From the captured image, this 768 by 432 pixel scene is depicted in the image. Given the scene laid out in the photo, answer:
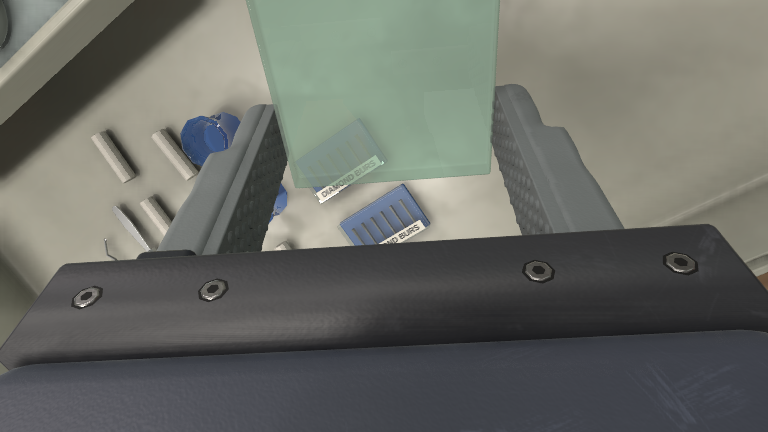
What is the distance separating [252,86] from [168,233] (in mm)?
231

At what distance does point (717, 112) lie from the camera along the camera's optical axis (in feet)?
0.893

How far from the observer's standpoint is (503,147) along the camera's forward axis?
0.141m

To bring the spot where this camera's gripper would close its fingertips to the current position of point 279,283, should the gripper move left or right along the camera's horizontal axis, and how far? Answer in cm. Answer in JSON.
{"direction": "left", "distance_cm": 1.7}

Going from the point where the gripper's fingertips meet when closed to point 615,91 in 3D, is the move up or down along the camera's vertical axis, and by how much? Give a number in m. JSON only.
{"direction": "up", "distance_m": 0.041}

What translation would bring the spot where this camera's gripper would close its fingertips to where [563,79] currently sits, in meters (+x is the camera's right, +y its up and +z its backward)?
(0.106, 0.049, -0.120)

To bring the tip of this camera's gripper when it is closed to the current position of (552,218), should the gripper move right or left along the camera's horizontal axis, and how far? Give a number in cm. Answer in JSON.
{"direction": "right", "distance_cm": 3.5}

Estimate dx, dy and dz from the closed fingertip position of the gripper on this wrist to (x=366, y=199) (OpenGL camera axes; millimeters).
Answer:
(-13, -21, -167)

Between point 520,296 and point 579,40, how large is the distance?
25.1 cm

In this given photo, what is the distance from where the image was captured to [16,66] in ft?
0.681

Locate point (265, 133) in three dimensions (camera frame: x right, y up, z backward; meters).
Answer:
(-0.035, 0.025, -0.142)

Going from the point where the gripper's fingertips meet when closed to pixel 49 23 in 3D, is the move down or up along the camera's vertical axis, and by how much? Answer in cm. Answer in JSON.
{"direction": "up", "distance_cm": 4.8}

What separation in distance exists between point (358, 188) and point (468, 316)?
0.264m

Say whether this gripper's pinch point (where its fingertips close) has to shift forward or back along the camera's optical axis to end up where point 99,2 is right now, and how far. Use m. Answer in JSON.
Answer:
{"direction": "forward", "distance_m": 0.037}

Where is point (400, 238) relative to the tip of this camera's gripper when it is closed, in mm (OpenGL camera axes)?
(10, -47, -160)

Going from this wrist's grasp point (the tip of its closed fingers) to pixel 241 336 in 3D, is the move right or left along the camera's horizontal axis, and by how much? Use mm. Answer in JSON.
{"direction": "left", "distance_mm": 21}

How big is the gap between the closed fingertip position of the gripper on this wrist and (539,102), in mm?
162

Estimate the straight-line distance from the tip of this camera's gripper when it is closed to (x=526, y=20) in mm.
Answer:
162

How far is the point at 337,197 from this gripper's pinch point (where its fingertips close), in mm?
175

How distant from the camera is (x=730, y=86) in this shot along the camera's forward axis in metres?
0.267
